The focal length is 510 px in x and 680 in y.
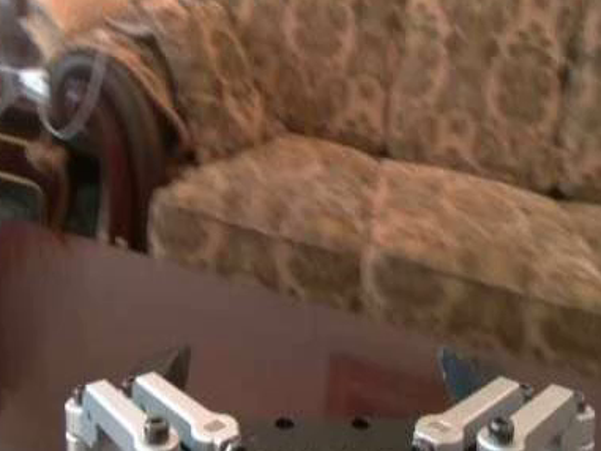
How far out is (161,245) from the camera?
126.8 cm

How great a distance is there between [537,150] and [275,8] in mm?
910

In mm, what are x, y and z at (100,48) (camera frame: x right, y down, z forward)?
(-501, -334, 1247)

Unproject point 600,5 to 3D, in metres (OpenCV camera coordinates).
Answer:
(0.912, -0.505, 1.555)

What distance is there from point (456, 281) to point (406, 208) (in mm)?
234

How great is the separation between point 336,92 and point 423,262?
27.06 inches

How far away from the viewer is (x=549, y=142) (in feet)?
5.30

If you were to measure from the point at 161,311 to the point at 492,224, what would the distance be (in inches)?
34.56

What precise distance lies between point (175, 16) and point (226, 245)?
0.51 meters

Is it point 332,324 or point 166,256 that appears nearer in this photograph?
point 332,324

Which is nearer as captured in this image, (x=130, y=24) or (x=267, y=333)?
(x=267, y=333)

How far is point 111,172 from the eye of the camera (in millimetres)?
1305

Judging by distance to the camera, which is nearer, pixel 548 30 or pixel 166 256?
pixel 166 256

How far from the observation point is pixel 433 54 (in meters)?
1.65

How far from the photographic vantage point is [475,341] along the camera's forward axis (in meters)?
1.15

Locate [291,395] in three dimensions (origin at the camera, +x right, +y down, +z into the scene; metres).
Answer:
(-0.013, 0.160, 0.660)

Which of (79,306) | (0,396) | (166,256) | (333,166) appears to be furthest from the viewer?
(333,166)

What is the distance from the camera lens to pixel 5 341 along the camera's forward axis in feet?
2.14

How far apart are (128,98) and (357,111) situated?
760 millimetres

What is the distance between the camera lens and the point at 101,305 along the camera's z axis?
747 millimetres

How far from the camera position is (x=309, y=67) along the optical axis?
5.561 feet

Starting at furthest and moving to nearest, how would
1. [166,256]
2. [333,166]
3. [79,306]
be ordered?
1. [333,166]
2. [166,256]
3. [79,306]

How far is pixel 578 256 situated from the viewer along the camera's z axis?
1241 millimetres
